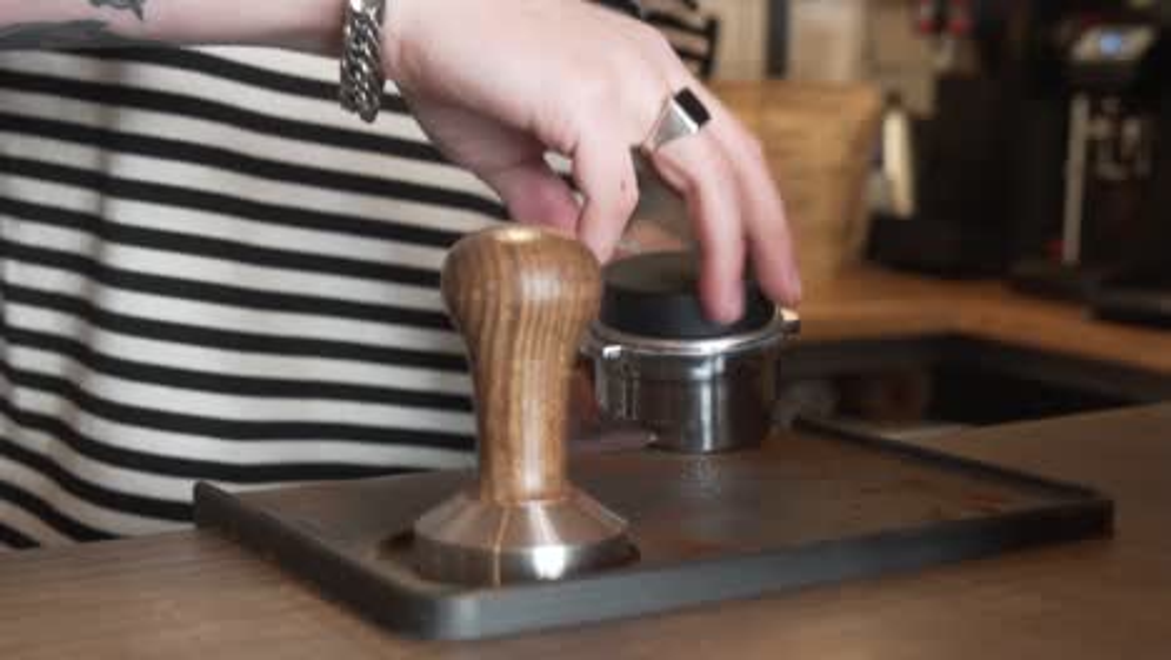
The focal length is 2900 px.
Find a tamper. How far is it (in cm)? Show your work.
Pixel: (519, 416)
Opposite edges: (516, 581), (524, 228)
Size in the image = sqrt((524 - 516)**2 + (581 - 228)**2) = 353 px
Physical size ~ 9.2 cm
Depth = focal length * physical size / size in the image = 2900 * 9.2 / 353 = 75.6 cm
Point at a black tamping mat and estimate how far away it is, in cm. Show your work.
Pixel: (669, 528)
Opposite edges: (203, 521), (1112, 506)
Size in the image = sqrt((1112 - 203)**2 + (521 - 506)**2) = 909 px
Physical size ~ 25.1 cm
Depth = focal length * physical size / size in the image = 2900 * 25.1 / 909 = 80.1 cm
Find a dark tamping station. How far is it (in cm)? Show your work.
Pixel: (631, 496)
Opposite edges: (196, 496), (1097, 496)
Size in the image = 1097 - 196 = 901 px
Physical size ~ 24.2 cm
Depth = focal length * physical size / size in the image = 2900 * 24.2 / 901 = 77.9 cm
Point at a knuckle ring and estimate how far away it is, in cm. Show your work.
Pixel: (676, 121)
Opposite edges: (641, 151), (699, 101)
Size in the image = sqrt((699 - 641)**2 + (151 - 101)**2) = 77 px
Physical size ~ 2.4 cm
Depth = focal length * physical size / size in the image = 2900 * 2.4 / 77 = 90.4 cm
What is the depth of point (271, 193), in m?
1.149
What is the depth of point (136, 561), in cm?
78.0
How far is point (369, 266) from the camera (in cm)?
116.5
